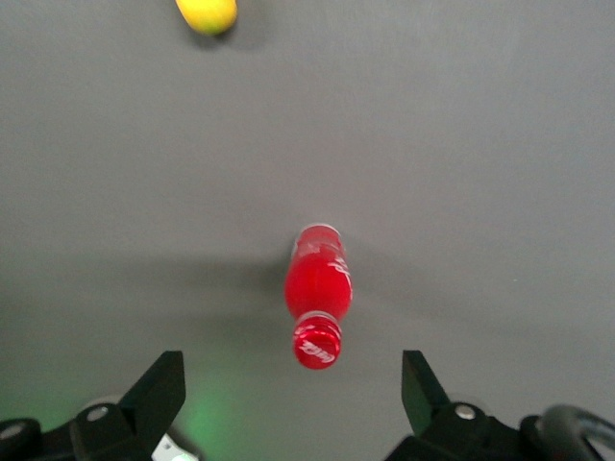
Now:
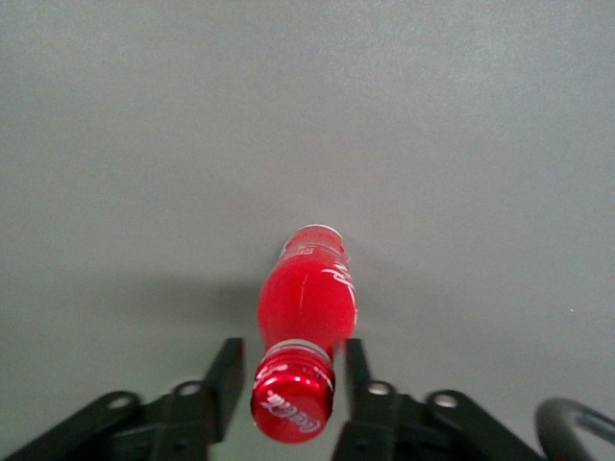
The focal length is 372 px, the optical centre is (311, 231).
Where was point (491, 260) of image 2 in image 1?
[449, 244]
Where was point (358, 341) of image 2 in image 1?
on the gripper
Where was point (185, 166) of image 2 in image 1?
[211, 181]
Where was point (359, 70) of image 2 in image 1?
[343, 103]
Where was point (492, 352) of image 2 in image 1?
[453, 314]
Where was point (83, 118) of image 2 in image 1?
[128, 147]
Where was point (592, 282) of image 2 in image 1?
[527, 257]
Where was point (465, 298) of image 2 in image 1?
[431, 273]
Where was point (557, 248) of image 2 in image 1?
[500, 232]
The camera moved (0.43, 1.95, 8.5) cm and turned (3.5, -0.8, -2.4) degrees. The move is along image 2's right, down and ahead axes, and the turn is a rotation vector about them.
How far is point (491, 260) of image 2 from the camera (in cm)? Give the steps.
Same point in image 1: (449, 244)
Lens distortion: small
With the camera's turn undone = (449, 244) rotated by (-3.5, 0.8, 2.4) degrees = (454, 273)
Parallax in x = 454 - 491 = -37 px
Pixels from centre = 454 - 311 = 143 px
Depth = (focal length * move right - pixels from centre * move ahead) / parallax = (372 * 0.43 - 143 * 8.5) / (-37) = (159.96 - 1215.5) / (-37) = -1055.54 / (-37) = 28.5 cm
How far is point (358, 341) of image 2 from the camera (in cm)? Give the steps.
Same point in image 1: it moves with the camera, so can't triangulate
Depth ~ 14.0 cm
